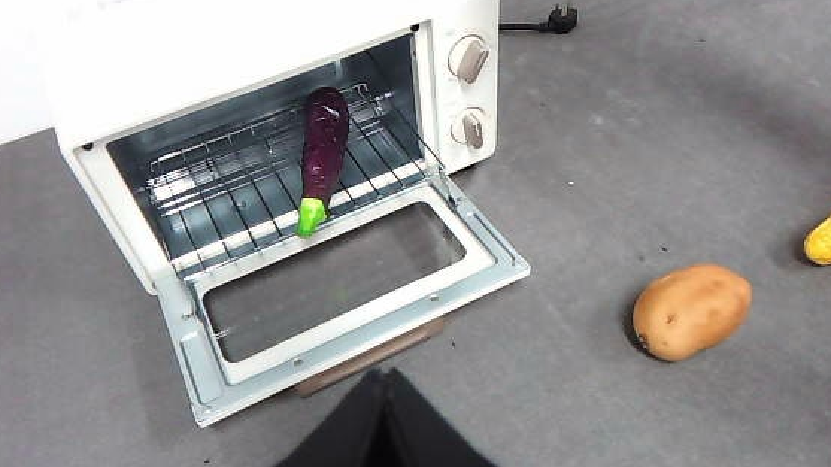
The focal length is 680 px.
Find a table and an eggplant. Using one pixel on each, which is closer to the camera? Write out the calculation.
Table: pixel (15, 315), depth ≈ 65.6 cm
Eggplant: pixel (323, 154), depth ≈ 57.8 cm
Compare the depths: 57.8 < 65.6
Closer to the camera: eggplant
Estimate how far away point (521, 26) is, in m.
0.866
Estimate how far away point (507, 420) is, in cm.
52.4
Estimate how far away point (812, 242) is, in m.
0.570
